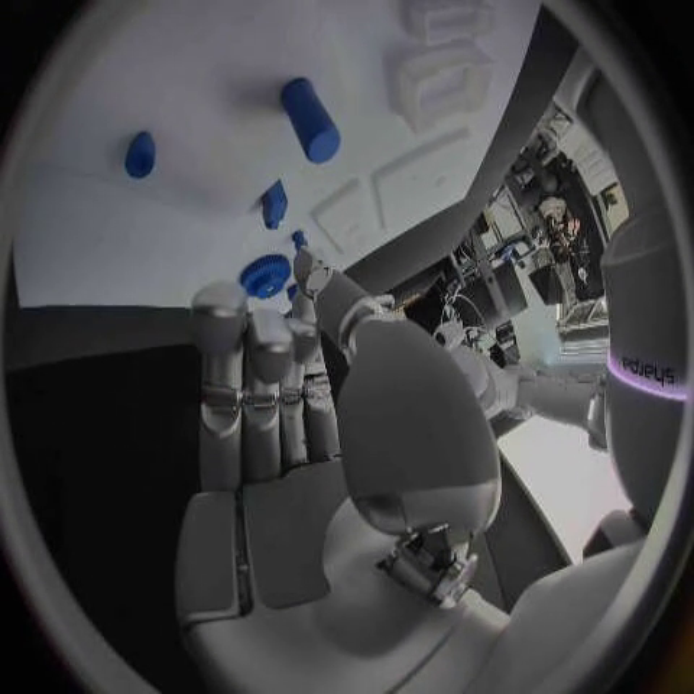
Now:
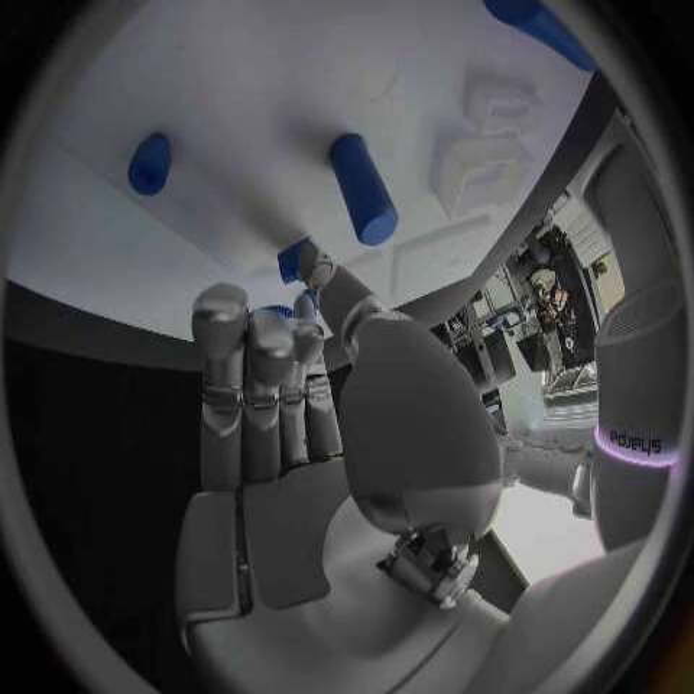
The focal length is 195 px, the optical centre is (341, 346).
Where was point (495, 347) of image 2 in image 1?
[505, 280]
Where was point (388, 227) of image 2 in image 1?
[332, 142]
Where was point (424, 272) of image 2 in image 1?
[410, 197]
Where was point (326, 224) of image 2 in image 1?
[296, 164]
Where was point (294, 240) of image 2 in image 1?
[270, 185]
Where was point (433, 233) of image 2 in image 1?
[408, 154]
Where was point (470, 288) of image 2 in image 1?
[467, 213]
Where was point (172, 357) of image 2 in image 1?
[183, 329]
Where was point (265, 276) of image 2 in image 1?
[252, 226]
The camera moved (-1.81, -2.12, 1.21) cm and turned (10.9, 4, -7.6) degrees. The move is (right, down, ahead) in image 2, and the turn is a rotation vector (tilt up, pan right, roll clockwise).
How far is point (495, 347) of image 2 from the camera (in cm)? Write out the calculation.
In image 1: (505, 280)
Lens distortion: too large to triangulate
Depth by eye ~ 106.1 cm
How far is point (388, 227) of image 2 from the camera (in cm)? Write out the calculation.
In image 1: (332, 142)
Lens distortion: too large to triangulate
Depth by eye ~ 6.5 cm
